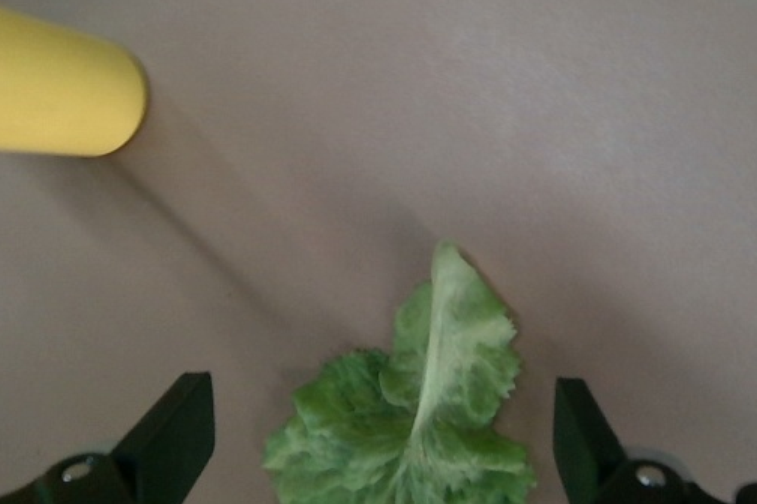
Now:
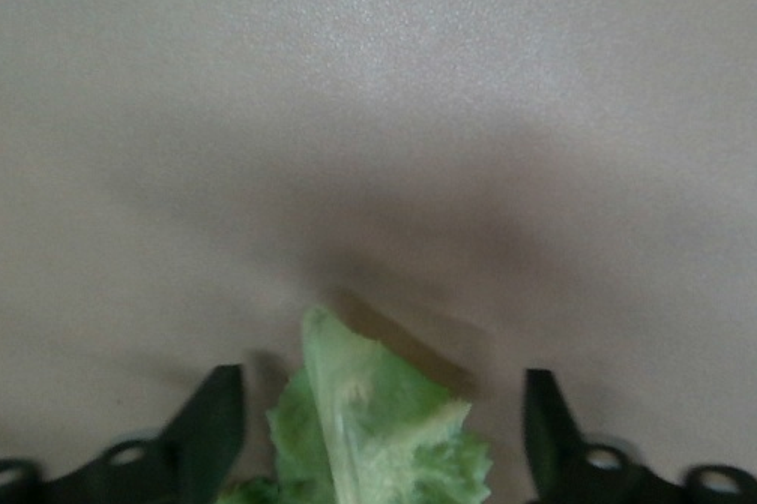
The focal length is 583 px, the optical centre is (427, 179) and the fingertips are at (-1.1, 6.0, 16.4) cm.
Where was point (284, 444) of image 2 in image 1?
[402, 328]
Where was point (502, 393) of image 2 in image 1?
[534, 336]
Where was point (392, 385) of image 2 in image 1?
[475, 296]
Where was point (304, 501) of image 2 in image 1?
[403, 364]
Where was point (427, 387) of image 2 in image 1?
[493, 304]
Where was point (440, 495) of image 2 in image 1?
[485, 378]
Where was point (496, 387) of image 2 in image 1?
[531, 331]
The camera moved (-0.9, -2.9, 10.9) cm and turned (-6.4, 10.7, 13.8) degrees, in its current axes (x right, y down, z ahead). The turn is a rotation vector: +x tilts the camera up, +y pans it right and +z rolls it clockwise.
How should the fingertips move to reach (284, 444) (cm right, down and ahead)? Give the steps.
In image 1: (402, 328)
Lens distortion: small
Corrected for the turn = (402, 328) rotated by (6.4, -10.7, -13.8) degrees = (322, 278)
Disparity in y = 278 - 444 = -166 px
Pixels from centre = 278 - 179 = 99 px
Depth = (focal length × move down - pixels from centre × move ahead) / disparity = (583 × (-2.9) - 99 × 10.9) / (-166) = (-1690.7 - 1079.1) / (-166) = -2769.8 / (-166) = 16.7 cm
Right of the camera = (x - centre x) × depth / focal length = (284 - 427) × 16.7 / 583 = -4.1 cm
Down from the camera = (y - centre y) × depth / focal length = (444 - 179) × 16.7 / 583 = 7.6 cm
Offset = (right, down, depth) - fingertips = (-4.1, 7.6, 16.7) - (-1.1, 6.0, 16.4) = (-3.0, 1.6, 0.3) cm
Between the fingers? maybe
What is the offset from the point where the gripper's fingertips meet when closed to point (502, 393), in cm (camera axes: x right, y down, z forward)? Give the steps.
In image 1: (534, 336)
Lens distortion: small
Corrected for the turn = (534, 336) rotated by (6.4, -10.7, -13.8) degrees = (449, 250)
Disparity in y = 250 - 393 = -143 px
Pixels from centre = 250 - 179 = 71 px
Depth = (focal length × move down - pixels from centre × move ahead) / disparity = (583 × (-2.9) - 71 × 10.9) / (-143) = (-1690.7 - 773.9) / (-143) = -2464.6 / (-143) = 17.2 cm
Right of the camera = (x - centre x) × depth / focal length = (502 - 427) × 17.2 / 583 = 2.2 cm
Down from the camera = (y - centre y) × depth / focal length = (393 - 179) × 17.2 / 583 = 6.3 cm
Offset = (right, down, depth) - fingertips = (2.2, 6.3, 17.2) - (-1.1, 6.0, 16.4) = (3.3, 0.3, 0.8) cm
Between the fingers? maybe
